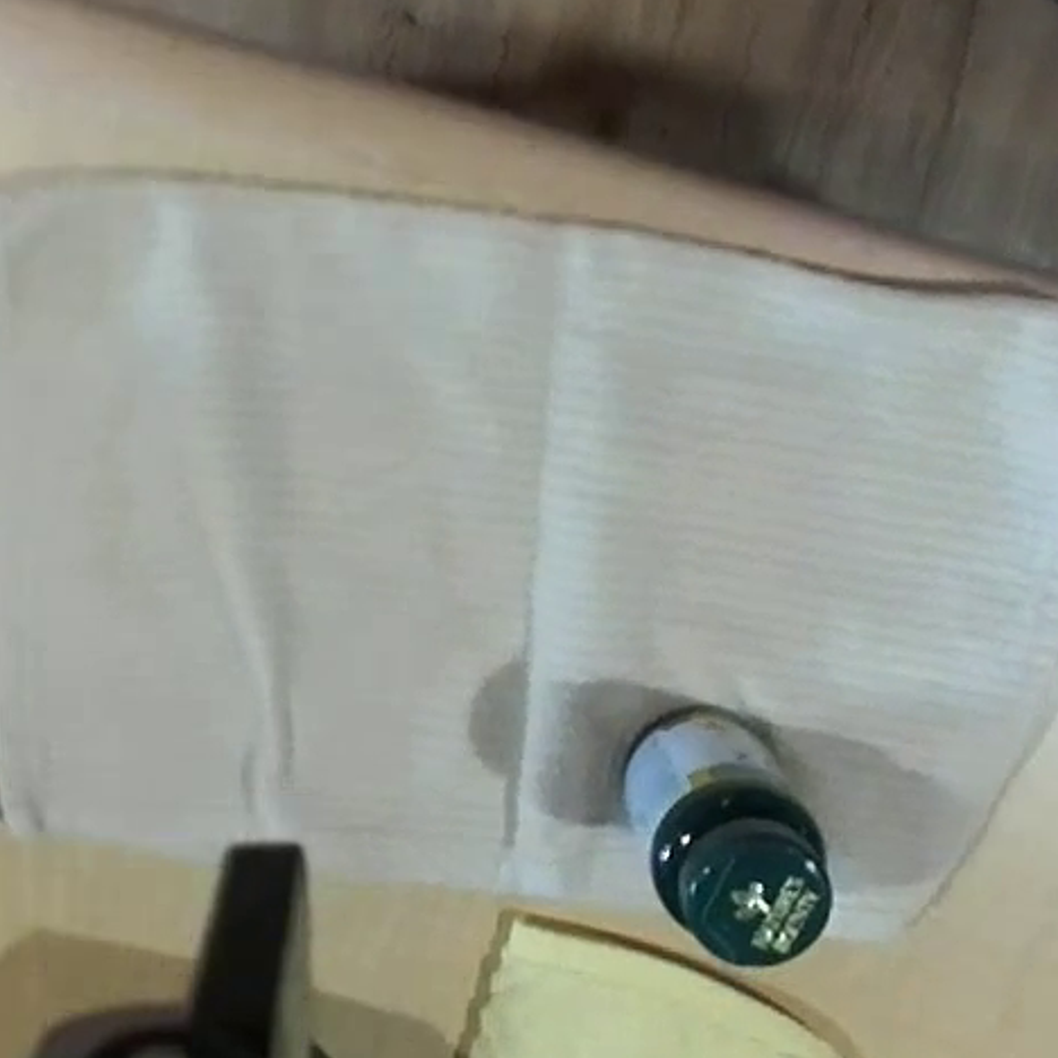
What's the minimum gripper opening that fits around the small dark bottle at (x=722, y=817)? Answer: 47 mm or so.
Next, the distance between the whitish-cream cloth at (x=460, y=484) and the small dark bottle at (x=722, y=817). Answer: Somewhere around 136 mm.
